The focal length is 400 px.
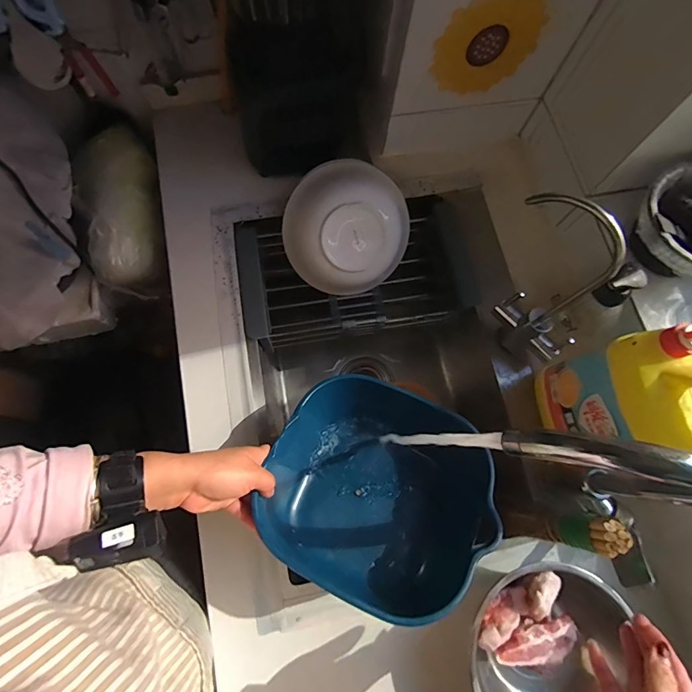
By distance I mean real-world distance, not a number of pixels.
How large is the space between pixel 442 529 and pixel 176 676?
298 mm

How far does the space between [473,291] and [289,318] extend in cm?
31.5

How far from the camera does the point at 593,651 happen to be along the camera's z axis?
384 mm

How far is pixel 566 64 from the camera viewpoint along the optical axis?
0.565 meters

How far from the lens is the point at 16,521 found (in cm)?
32.6

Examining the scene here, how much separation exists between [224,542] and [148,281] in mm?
485

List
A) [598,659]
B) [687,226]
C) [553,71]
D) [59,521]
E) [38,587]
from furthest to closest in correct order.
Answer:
[553,71], [687,226], [598,659], [59,521], [38,587]

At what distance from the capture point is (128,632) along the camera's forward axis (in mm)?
324

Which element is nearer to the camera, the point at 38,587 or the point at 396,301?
the point at 38,587

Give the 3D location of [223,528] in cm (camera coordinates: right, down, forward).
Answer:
(-16.6, 24.7, 54.8)

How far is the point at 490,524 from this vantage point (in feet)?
1.433

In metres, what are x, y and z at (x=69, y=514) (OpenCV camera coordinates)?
(-0.233, 0.142, 0.339)

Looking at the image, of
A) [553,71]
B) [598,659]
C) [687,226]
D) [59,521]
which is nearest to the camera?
[59,521]

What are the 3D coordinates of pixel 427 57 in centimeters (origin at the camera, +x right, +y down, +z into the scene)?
(10.4, -36.6, 50.9)

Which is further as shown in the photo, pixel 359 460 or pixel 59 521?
pixel 359 460

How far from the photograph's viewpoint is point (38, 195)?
60.8 centimetres

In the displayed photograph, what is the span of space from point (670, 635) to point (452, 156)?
2.611 ft

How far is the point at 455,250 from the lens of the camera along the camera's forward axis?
697 mm

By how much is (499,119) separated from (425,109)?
0.447 ft

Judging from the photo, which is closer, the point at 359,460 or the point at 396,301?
the point at 359,460

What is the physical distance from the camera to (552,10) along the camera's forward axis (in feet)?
1.586

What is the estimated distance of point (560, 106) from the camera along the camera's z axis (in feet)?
2.059

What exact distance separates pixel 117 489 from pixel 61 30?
520 mm
